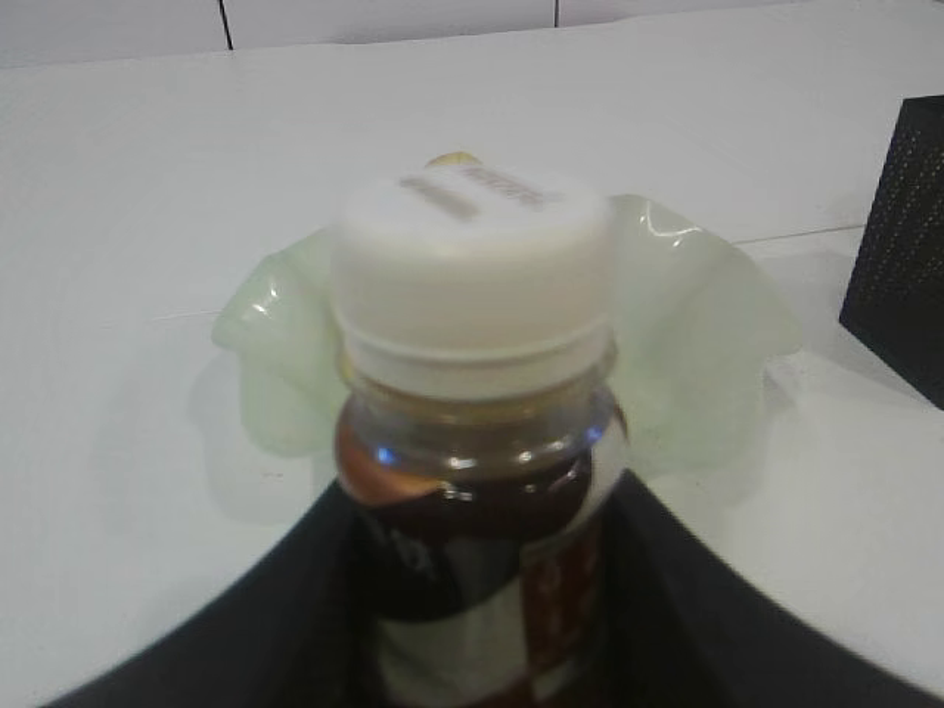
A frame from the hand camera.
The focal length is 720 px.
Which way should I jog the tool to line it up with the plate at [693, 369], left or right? right
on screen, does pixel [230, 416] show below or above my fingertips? above
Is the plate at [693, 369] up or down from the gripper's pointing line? down
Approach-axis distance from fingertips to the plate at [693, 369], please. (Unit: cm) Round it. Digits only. 17
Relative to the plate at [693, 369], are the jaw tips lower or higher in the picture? lower
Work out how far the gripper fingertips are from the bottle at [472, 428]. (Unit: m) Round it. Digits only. 0.04
